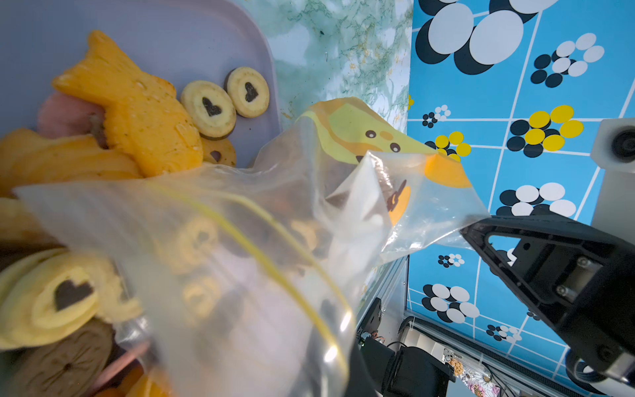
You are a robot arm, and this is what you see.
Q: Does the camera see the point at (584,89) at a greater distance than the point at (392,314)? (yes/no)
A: no
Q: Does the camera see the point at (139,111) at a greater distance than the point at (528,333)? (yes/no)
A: no
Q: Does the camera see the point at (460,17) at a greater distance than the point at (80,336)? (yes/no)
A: yes
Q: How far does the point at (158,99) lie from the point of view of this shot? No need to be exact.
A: 10 centimetres
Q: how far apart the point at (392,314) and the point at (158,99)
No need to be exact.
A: 68 centimetres
